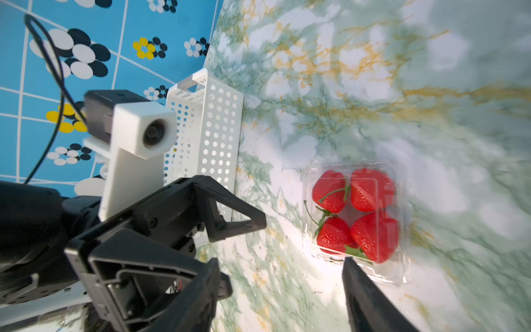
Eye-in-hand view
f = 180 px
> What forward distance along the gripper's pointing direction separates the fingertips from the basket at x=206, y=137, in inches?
Projected onto the approach axis, the distance from the fingertips to the basket at x=206, y=137 comes to 9.4 in.
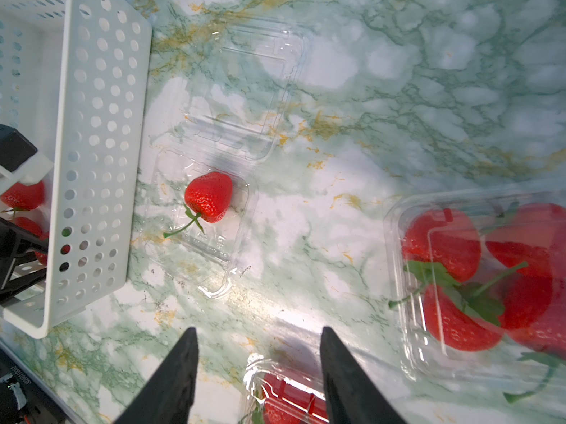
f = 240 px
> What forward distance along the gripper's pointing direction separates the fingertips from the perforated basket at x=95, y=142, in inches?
Projected onto the approach axis, the distance from the fingertips to the perforated basket at x=95, y=142 comes to 5.8 in.
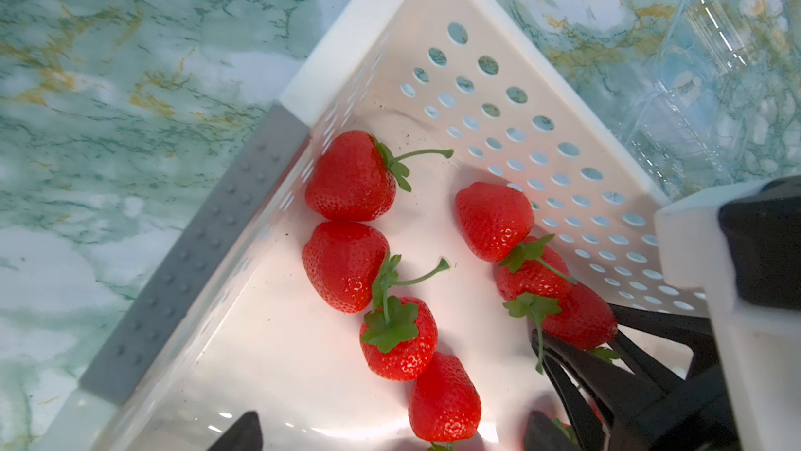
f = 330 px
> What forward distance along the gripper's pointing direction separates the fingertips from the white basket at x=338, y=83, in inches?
Projected onto the approach axis, the distance from the fingertips to the white basket at x=338, y=83 comes to 1.5 in.
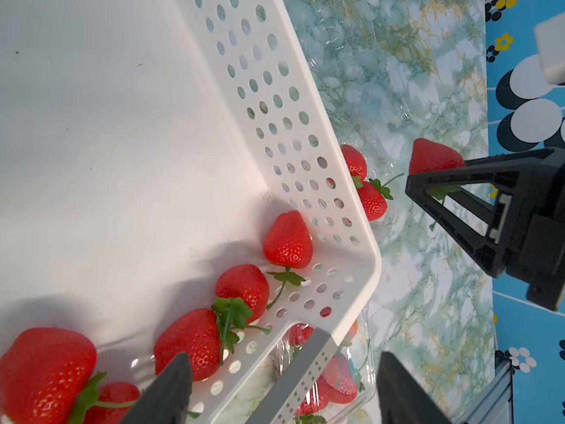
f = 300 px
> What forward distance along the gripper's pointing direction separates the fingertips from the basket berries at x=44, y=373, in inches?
Projected onto the approach axis, the distance from the fingertips to the basket berries at x=44, y=373 comes to 1.2 in.
